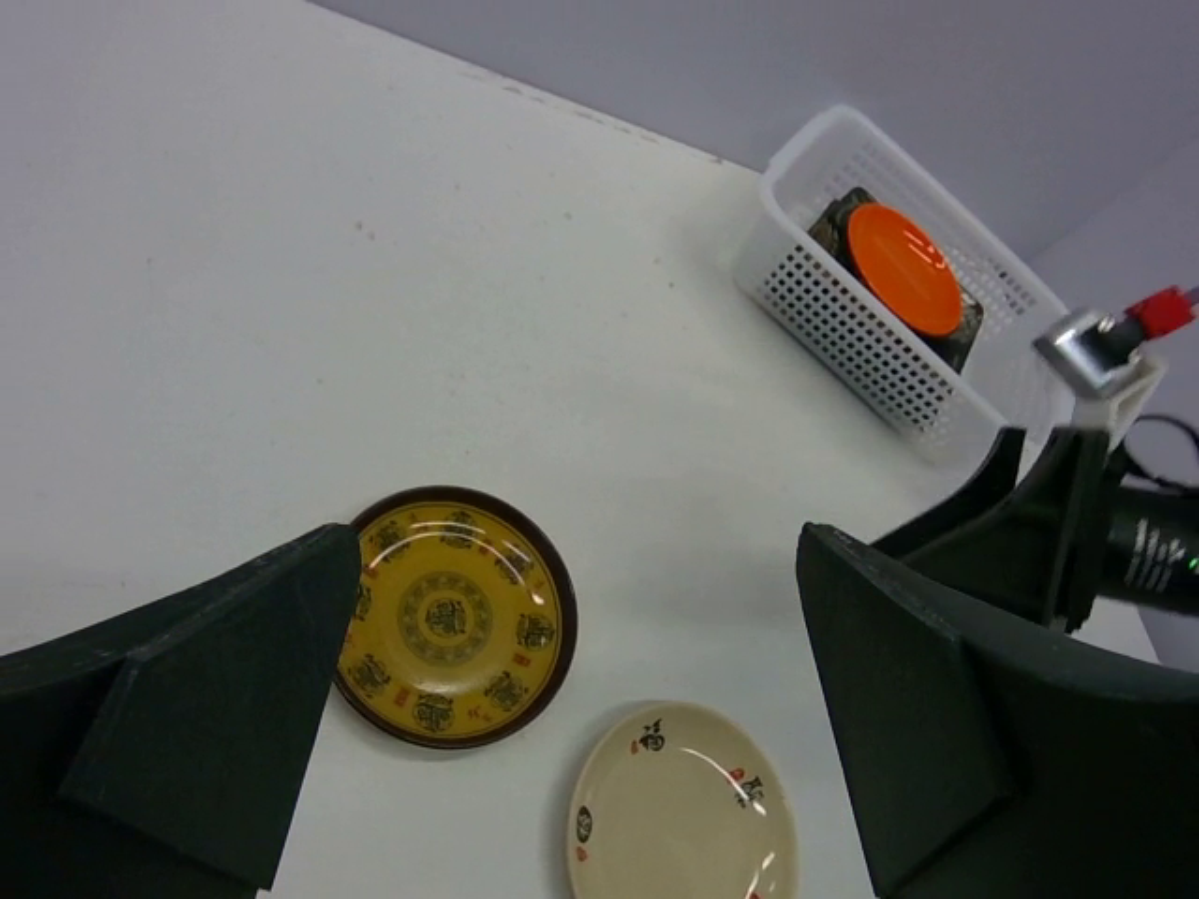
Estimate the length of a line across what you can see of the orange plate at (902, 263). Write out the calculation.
Physical size ~ 14.7 cm
Edges: (851, 214), (959, 323)
Size in pixels = sqrt((959 - 851)**2 + (323 - 214)**2) = 153 px
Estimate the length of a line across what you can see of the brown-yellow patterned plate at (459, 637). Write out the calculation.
Physical size ~ 14.7 cm
Edges: (445, 748), (476, 491)
Size in pixels = sqrt((476 - 445)**2 + (748 - 491)**2) = 259 px
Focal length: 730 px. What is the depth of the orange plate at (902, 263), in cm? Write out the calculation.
Depth = focal length * physical size / size in pixels = 730 * 14.7 / 153 = 70.1 cm
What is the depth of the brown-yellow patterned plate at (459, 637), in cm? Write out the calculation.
Depth = focal length * physical size / size in pixels = 730 * 14.7 / 259 = 41.4 cm
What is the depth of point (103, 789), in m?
0.07
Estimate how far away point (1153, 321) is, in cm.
31.1
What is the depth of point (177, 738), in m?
0.09
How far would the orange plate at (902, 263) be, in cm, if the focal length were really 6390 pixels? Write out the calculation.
Depth = focal length * physical size / size in pixels = 6390 * 14.7 / 153 = 613.9 cm
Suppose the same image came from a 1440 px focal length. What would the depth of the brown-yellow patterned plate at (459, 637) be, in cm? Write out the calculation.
Depth = focal length * physical size / size in pixels = 1440 * 14.7 / 259 = 81.7 cm
